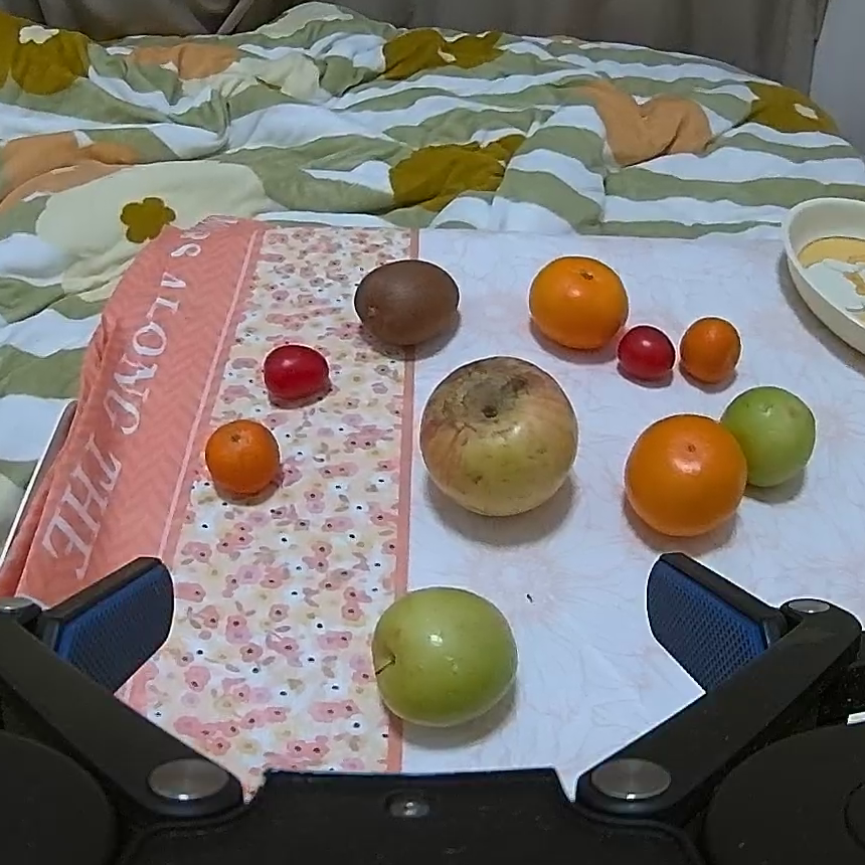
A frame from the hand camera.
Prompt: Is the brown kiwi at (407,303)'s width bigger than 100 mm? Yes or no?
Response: no

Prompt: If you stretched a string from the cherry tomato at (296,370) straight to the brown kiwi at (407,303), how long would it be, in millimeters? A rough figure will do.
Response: 74

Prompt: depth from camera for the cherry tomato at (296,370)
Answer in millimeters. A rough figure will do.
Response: 398

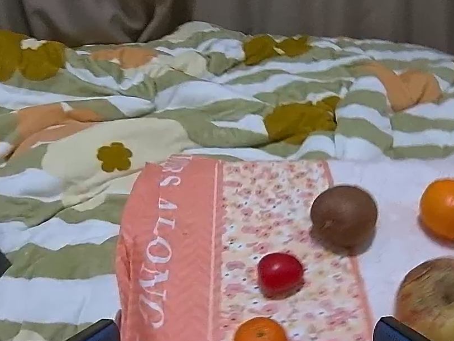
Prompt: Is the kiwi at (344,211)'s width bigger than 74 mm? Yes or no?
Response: no

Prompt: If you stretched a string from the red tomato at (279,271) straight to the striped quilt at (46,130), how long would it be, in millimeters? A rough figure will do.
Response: 713

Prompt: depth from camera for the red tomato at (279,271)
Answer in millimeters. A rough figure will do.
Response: 298

